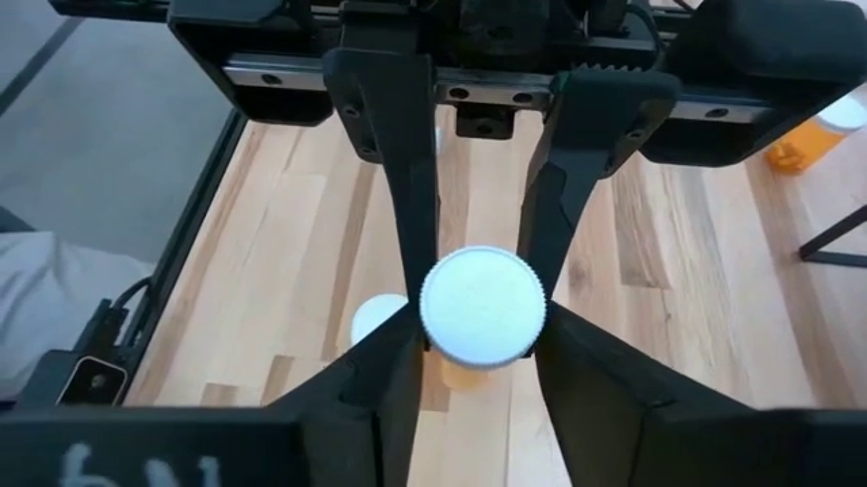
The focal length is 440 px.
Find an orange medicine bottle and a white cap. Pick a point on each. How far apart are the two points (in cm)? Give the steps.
Orange medicine bottle: pixel (808, 142), depth ≈ 38.9 cm
White cap: pixel (482, 303), depth ≈ 9.1 cm
Gap across the image ≈ 33.9 cm
Depth gap = 38.9 − 9.1 = 29.8 cm
Distance = √(gap across the image² + depth gap²) = √(33.9² + 29.8²) = 45.1 cm
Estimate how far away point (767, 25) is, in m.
0.107
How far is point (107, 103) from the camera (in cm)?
161.7
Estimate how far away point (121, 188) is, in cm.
141.8
